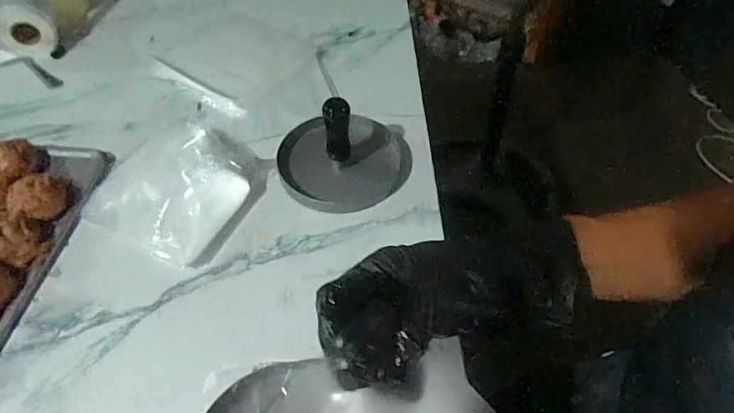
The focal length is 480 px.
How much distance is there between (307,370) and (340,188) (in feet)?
0.54

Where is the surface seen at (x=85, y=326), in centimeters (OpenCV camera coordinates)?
(-20.1, 8.6, 34.3)

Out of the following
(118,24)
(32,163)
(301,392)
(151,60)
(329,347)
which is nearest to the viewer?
(329,347)

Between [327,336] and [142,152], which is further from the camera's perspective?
[142,152]

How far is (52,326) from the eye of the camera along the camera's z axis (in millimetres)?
342

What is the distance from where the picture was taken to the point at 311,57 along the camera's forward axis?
529 millimetres

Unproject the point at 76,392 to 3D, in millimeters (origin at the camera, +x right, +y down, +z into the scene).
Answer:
(-190, 122, 313)

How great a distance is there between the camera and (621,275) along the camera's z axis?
11.87 inches

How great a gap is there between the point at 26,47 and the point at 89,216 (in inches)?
10.45

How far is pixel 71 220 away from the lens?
0.39m

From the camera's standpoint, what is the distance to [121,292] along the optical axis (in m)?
0.36

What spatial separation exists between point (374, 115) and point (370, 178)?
3.04 inches

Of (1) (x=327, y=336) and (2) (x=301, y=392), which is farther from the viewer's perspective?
(2) (x=301, y=392)

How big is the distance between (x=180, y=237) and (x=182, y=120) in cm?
14.8

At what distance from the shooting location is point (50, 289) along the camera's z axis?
0.36 m

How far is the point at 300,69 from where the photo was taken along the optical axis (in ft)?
1.69

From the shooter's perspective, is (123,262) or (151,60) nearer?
(123,262)

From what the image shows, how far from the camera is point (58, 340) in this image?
13.21 inches

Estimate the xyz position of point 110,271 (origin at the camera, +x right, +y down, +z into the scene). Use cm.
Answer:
(-19.8, 5.0, 37.0)

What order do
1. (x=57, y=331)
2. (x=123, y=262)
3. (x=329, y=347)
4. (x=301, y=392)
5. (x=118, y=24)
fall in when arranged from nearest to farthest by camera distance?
1. (x=329, y=347)
2. (x=301, y=392)
3. (x=57, y=331)
4. (x=123, y=262)
5. (x=118, y=24)

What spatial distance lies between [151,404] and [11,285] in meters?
0.15

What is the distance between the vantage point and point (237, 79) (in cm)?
49.2
